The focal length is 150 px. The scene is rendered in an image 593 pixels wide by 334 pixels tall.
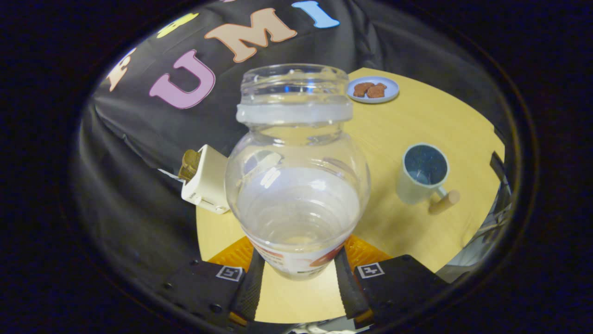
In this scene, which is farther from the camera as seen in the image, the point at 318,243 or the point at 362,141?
the point at 362,141

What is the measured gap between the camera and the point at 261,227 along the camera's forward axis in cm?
6.4

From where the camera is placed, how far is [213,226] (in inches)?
16.41

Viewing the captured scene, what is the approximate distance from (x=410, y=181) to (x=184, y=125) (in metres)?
0.809

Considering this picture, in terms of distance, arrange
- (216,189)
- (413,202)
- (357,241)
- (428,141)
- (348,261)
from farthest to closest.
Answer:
1. (216,189)
2. (428,141)
3. (413,202)
4. (357,241)
5. (348,261)

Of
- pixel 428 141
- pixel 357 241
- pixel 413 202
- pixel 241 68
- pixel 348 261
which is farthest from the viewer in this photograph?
pixel 241 68

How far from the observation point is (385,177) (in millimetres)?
274

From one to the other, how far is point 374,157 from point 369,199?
0.109 metres

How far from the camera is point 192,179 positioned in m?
0.339

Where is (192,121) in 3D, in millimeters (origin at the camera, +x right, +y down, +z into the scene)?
(-493, -270, 524)

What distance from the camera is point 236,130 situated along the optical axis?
661mm

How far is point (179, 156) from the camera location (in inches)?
23.32

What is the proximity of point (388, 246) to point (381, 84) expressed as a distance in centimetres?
53.5

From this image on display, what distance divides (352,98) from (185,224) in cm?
94.3

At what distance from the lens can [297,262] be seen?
0.075 metres

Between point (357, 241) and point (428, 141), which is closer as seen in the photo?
point (357, 241)

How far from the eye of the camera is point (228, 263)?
77 millimetres

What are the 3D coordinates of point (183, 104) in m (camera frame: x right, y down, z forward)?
(-0.509, -0.344, 0.445)

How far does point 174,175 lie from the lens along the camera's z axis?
24.62 inches

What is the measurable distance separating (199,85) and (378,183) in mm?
744

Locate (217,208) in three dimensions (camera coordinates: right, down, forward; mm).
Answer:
(-250, 121, 397)

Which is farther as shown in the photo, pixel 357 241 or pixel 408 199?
pixel 408 199

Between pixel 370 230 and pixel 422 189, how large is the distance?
0.128 metres
